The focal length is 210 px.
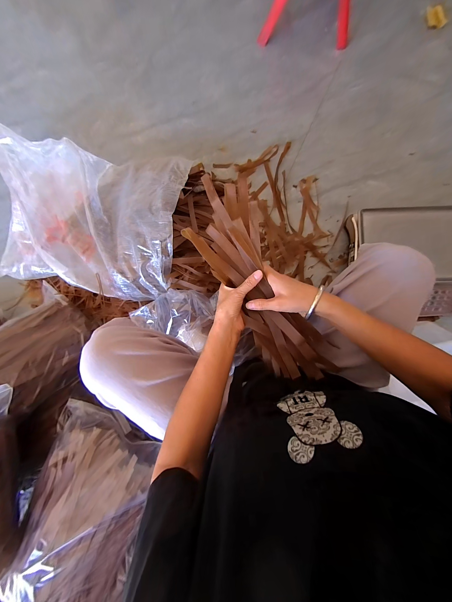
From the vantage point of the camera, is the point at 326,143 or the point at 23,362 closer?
the point at 23,362

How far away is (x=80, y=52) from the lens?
4.091ft

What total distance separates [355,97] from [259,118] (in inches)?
14.26

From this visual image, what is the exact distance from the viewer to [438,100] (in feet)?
2.620

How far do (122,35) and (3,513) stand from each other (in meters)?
1.712

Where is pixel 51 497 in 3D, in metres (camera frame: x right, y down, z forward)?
(-0.441, 0.495, 0.528)

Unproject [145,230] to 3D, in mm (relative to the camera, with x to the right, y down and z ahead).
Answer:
(-233, -205, 609)

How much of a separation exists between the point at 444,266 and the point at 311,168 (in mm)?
552

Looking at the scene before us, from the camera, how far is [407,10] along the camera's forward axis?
0.881 meters

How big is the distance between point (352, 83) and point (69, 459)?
157.8cm

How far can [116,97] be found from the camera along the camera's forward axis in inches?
34.73

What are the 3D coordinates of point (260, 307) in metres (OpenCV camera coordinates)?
(0.058, 0.010, 0.355)

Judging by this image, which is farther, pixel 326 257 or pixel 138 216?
pixel 326 257

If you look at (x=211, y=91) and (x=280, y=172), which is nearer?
(x=280, y=172)

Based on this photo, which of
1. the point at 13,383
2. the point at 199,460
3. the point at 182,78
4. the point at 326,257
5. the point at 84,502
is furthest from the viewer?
the point at 182,78

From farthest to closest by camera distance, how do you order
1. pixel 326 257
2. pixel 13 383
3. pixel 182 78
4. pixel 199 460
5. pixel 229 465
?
pixel 182 78, pixel 326 257, pixel 13 383, pixel 199 460, pixel 229 465

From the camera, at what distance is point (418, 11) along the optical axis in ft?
2.885

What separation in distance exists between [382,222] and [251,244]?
54.0 cm

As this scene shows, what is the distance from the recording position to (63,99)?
3.295 feet

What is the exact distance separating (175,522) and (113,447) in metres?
0.498

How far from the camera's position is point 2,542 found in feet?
1.621

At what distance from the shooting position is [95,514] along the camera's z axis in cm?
50.6

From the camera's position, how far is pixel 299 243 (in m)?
0.779
